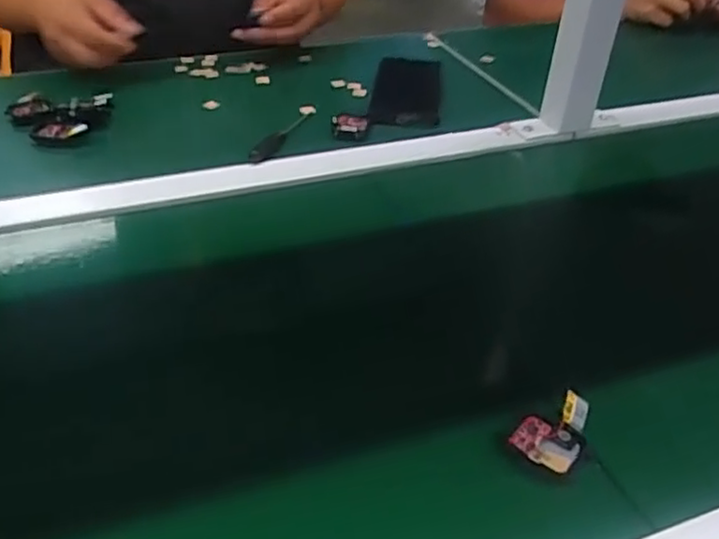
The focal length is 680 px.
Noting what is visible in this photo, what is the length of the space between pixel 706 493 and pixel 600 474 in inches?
5.34

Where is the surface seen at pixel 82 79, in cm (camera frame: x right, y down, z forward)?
(-31.5, -21.7, 77.7)

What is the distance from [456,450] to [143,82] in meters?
0.589

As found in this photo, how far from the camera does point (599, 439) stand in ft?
1.763

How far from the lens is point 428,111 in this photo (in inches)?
29.69

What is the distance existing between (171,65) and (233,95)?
0.347 ft

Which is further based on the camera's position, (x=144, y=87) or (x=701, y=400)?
(x=144, y=87)

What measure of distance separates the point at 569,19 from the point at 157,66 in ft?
1.604

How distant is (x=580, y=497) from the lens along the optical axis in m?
0.386

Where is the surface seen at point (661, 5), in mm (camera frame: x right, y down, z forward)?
(468, -410, 1058)

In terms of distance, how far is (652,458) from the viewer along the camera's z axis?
1.676 feet

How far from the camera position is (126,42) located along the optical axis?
76.1 centimetres

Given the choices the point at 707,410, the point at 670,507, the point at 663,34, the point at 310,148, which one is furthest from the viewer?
the point at 663,34

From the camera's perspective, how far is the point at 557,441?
1.336 feet

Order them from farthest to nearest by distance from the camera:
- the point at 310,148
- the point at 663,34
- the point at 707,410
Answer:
the point at 663,34 > the point at 310,148 > the point at 707,410

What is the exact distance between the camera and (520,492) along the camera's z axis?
0.400 meters

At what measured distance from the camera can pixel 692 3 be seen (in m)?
1.047

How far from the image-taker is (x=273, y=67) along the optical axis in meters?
0.877

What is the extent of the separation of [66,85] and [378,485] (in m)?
0.576

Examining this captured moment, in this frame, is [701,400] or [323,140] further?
[323,140]

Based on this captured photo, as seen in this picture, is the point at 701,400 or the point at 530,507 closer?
the point at 530,507

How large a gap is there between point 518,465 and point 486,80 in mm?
579

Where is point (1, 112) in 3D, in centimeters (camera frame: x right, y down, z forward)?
(-37.0, -16.2, 70.6)
